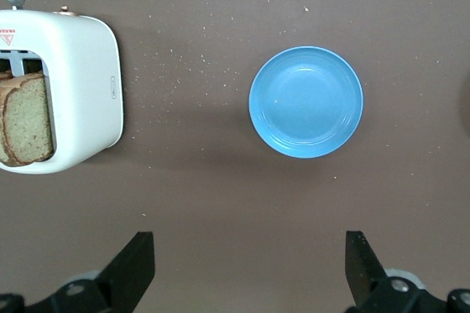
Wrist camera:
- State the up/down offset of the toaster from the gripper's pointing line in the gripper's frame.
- 13.2 cm up
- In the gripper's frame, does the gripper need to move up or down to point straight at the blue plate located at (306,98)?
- Up
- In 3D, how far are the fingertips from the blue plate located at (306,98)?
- Approx. 43.4 cm
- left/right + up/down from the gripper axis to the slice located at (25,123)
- 29.2 cm left, then 3.1 cm up
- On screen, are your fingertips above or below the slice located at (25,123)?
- Below
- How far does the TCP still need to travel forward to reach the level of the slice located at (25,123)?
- Approx. 23.4 cm
